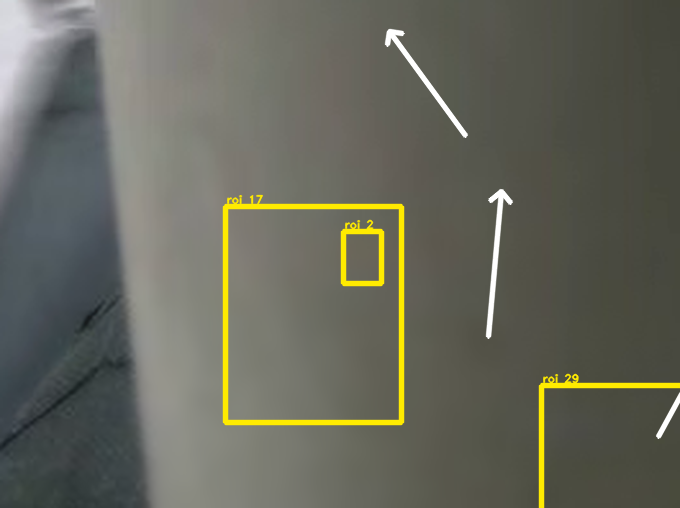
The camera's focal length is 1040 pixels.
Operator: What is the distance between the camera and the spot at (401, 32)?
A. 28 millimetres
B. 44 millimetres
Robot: B
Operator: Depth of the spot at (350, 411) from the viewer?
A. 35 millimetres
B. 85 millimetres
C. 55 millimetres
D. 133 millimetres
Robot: C
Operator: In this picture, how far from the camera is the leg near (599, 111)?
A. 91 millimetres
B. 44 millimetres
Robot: B
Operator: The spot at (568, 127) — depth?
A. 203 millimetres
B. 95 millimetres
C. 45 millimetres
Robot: C
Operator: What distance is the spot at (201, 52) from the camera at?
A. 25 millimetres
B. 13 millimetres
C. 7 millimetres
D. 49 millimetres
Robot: D
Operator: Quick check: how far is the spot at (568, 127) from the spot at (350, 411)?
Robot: 19 millimetres
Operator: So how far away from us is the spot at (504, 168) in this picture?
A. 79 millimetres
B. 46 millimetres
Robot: B
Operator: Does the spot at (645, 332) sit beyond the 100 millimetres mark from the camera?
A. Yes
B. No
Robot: B
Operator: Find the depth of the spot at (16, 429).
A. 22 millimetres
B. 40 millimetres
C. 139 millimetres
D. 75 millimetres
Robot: D
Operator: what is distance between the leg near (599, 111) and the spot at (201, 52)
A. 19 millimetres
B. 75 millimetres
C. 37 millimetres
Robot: A
